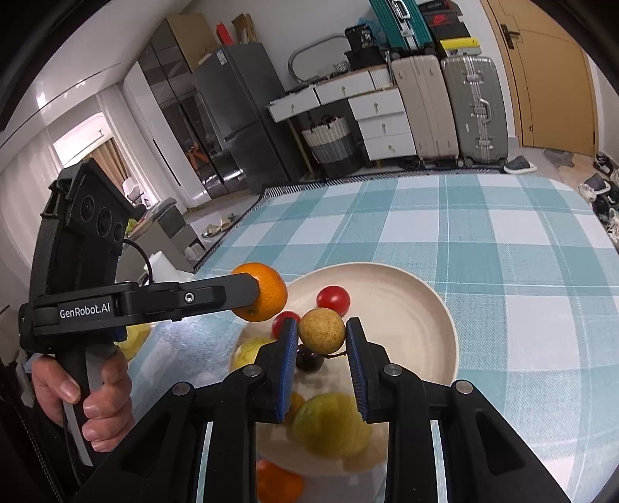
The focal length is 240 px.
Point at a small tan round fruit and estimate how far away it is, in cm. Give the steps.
Location: (321, 327)
Opposite edges: (305, 313), (339, 347)
Apparent span = √((339 - 305)² + (347 - 313)²) = 48 px
True span ≈ 2.7 cm
Distance from the camera = focal length × true span / apparent span = 240 × 2.7 / 48 = 13.5 cm
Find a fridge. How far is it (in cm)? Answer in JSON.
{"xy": [237, 82], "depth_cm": 151.2}
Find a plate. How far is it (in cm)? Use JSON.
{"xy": [402, 315], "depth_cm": 21.3}
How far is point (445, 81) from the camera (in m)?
1.012
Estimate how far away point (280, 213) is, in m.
0.509
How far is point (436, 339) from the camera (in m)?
0.177
